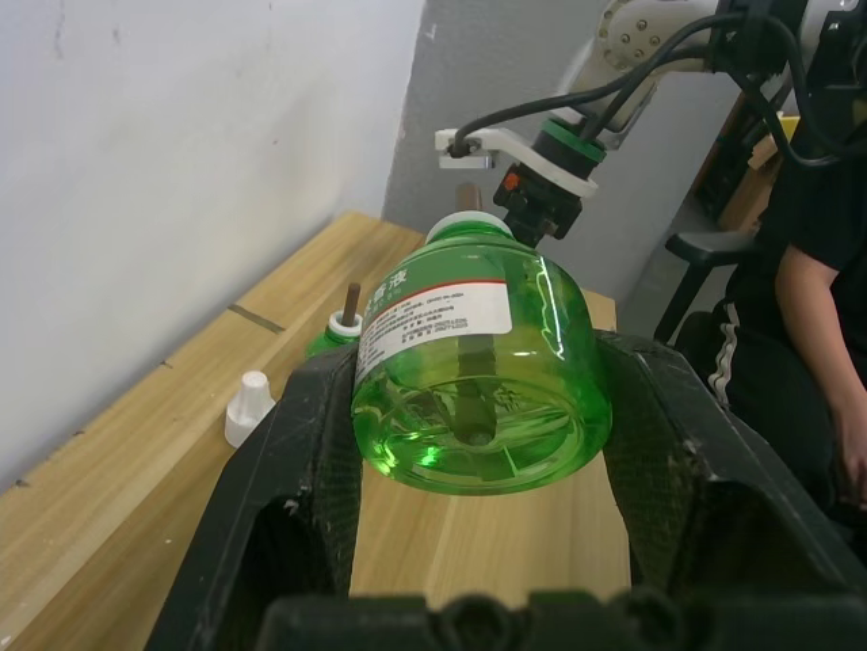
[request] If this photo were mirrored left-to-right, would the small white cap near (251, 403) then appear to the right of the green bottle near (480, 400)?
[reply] yes
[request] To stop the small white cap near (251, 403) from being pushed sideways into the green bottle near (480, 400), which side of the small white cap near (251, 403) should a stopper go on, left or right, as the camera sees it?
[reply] right
